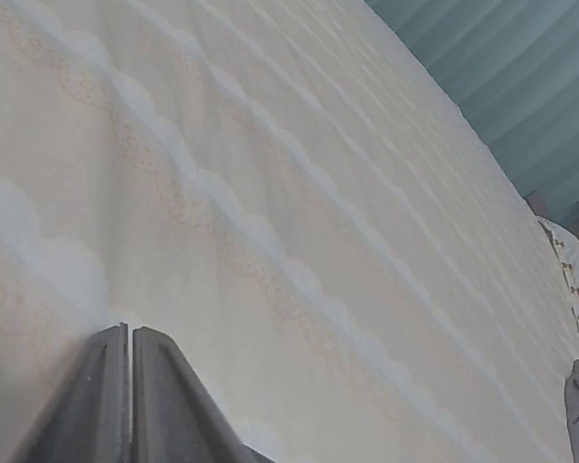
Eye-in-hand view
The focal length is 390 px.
<question>Say the depth of the point at [17, 391]. I need it in mm. Reply in plain English.</question>
<answer>The point at [17, 391] has a depth from the camera of 78 mm.</answer>
<question>Checking: how far is the point at [35, 149] from my camera right now in mm? Reply in plain English.</question>
<answer>The point at [35, 149] lies at roughly 103 mm from the camera.</answer>
<question>Can you tell how far the point at [102, 298] is from the camera in mm? Reply in plain English.</question>
<answer>The estimated depth of the point at [102, 298] from the camera is 106 mm.</answer>
<question>Is it the case that the point at [95, 320] lies farther from the camera than the point at [242, 353]? (Y/N)</question>
<answer>N.</answer>
<question>what depth is the point at [334, 252] at
I need it in mm. Reply in plain English.</question>
<answer>The point at [334, 252] has a depth from the camera of 219 mm.</answer>
<question>Could you estimate how far the point at [145, 7] is from the camera in mm? Reply in plain English.</question>
<answer>The distance between the lens and the point at [145, 7] is 188 mm.</answer>
